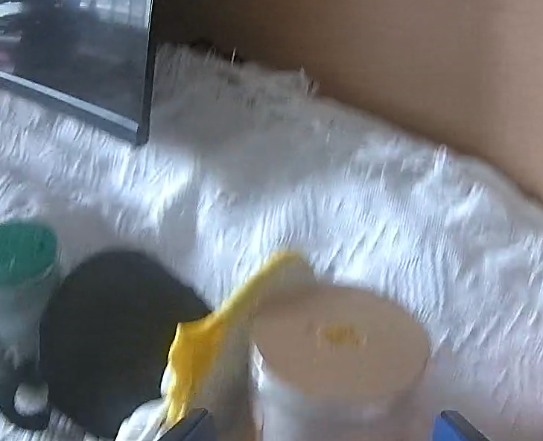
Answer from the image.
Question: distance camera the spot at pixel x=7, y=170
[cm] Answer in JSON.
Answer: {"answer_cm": 44}

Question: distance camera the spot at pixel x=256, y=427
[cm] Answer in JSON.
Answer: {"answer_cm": 22}

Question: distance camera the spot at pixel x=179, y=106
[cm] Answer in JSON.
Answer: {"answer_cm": 46}

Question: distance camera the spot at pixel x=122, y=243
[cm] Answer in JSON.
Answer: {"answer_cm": 41}

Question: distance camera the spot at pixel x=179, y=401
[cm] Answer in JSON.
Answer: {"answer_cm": 22}

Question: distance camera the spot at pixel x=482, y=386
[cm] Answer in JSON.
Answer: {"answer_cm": 32}

